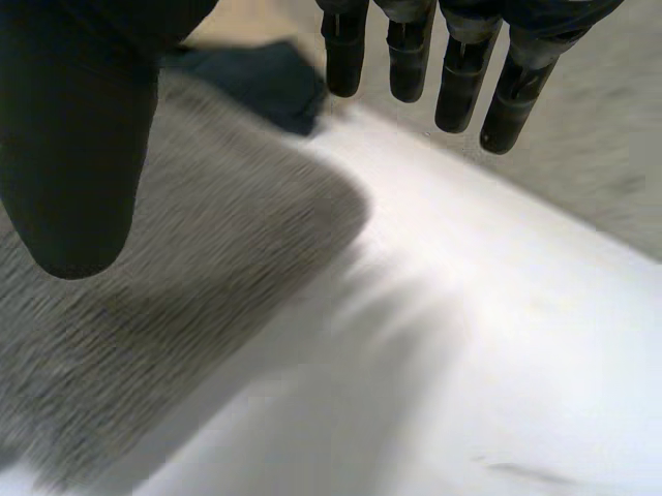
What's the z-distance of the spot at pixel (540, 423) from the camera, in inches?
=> ~8.2 in
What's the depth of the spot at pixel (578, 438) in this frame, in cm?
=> ~20.8 cm
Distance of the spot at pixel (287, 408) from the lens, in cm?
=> ~16.8 cm
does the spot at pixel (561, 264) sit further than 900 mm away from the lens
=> no
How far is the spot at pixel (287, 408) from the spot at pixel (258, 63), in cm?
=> ~36.1 cm
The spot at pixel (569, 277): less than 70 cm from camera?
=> yes
